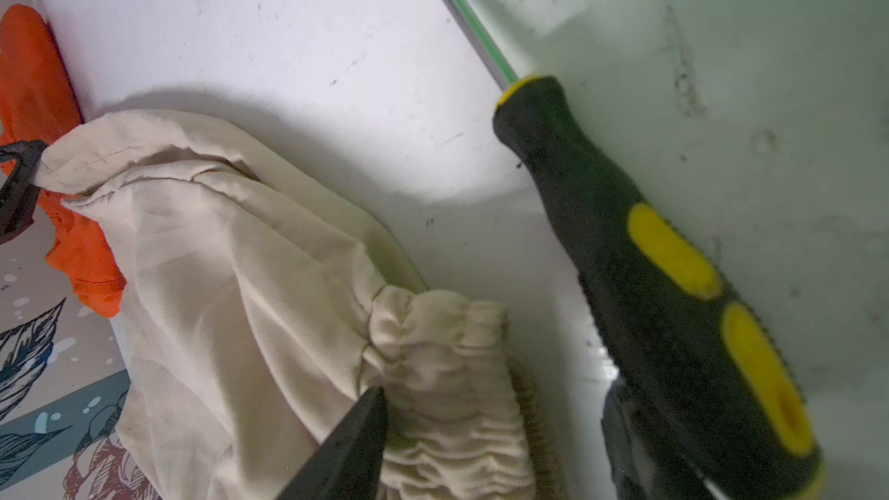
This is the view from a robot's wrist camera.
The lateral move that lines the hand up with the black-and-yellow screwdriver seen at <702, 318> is 3.2 centimeters to the right.
